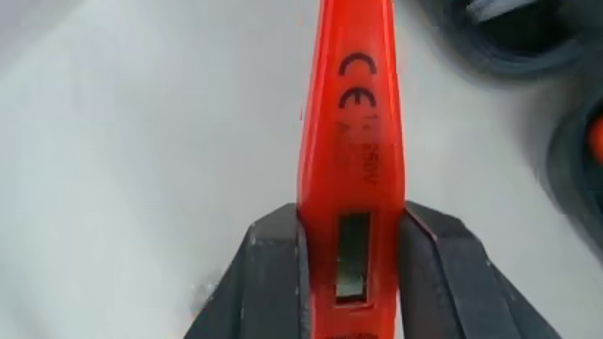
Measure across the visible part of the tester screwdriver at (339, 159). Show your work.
Real span: about 1.6 cm
Edge pixels: (300, 159), (402, 159)
Span in the image = 402 - 300 = 102 px
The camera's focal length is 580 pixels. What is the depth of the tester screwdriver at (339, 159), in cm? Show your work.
Depth = focal length * real span / span in the image = 580 * 1.6 / 102 = 9.1 cm
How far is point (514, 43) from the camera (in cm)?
19.6
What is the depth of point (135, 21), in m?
0.225
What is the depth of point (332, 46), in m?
0.086
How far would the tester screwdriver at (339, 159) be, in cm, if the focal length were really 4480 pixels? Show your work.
Depth = focal length * real span / span in the image = 4480 * 1.6 / 102 = 70.3 cm
